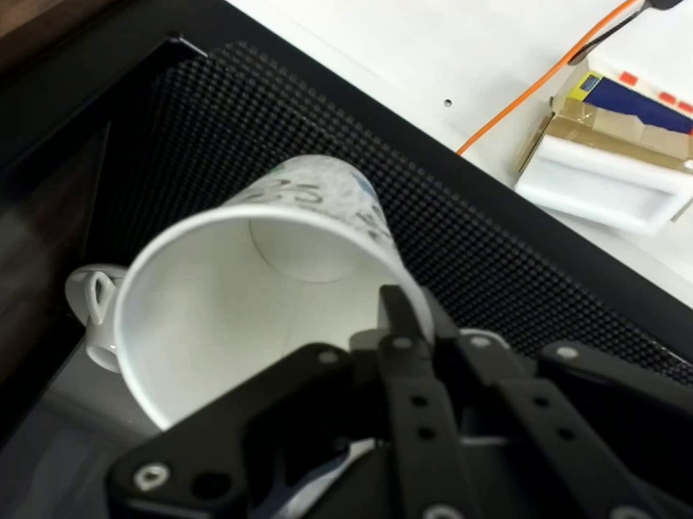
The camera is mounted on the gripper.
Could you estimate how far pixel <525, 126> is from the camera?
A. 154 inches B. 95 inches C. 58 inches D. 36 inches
D.
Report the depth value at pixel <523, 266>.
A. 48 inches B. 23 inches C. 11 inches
C.
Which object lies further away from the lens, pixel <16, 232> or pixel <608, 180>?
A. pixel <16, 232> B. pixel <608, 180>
B.
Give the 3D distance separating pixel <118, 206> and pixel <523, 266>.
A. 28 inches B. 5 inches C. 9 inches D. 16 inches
C.
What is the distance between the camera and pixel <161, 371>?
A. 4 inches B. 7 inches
B.
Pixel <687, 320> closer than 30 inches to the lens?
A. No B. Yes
B.
